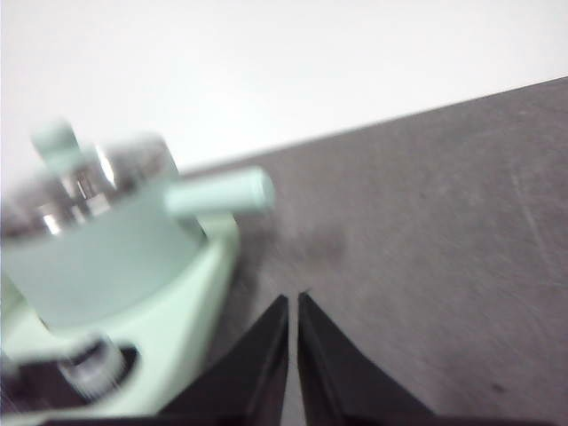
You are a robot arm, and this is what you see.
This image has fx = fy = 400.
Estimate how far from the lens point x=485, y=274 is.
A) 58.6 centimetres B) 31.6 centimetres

B) 31.6 centimetres

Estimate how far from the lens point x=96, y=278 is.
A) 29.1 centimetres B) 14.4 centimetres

A) 29.1 centimetres

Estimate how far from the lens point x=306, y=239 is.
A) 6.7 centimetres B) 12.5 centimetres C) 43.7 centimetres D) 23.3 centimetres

C) 43.7 centimetres

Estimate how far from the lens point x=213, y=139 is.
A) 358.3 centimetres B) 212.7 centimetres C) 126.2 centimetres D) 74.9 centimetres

D) 74.9 centimetres

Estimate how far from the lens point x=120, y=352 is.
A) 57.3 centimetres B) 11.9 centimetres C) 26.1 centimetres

C) 26.1 centimetres

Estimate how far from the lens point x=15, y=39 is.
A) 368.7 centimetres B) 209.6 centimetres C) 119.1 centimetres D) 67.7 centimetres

D) 67.7 centimetres

